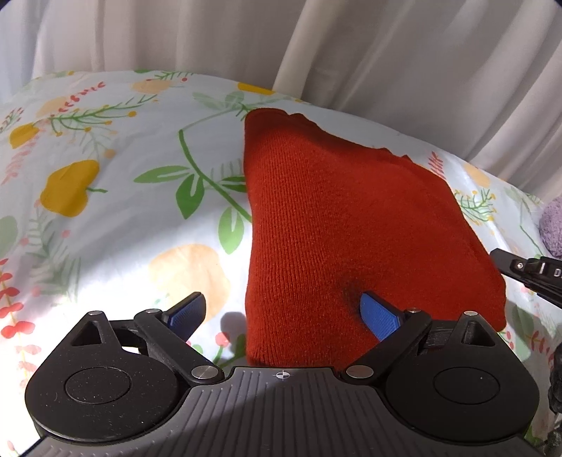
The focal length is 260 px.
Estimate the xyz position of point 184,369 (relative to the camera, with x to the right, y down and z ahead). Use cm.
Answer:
(-2.7, 3.7, 6.1)

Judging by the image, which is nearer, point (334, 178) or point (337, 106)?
point (334, 178)

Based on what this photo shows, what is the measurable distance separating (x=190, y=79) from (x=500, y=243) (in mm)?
552

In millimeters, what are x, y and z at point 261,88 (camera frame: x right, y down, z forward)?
(-34, -237, 387)

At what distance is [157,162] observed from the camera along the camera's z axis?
24.1cm

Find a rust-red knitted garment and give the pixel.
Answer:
(351, 225)

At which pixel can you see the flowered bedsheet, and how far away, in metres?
(105, 197), 0.202 metres

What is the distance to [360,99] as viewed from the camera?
0.44 m

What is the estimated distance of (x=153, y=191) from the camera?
218 millimetres

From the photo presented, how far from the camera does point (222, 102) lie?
0.33 meters

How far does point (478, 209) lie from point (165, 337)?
44.9 centimetres

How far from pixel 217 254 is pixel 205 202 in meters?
0.05

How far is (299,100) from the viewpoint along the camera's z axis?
0.39 m

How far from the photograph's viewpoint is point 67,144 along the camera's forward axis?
0.738ft

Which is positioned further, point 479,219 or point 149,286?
point 479,219

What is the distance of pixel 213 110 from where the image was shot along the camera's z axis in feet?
1.04

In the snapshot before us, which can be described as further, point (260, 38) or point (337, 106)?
point (337, 106)

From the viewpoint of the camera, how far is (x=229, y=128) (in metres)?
0.30

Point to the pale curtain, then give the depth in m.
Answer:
[210,35], 0.329 m

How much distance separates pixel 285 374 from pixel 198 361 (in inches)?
0.99
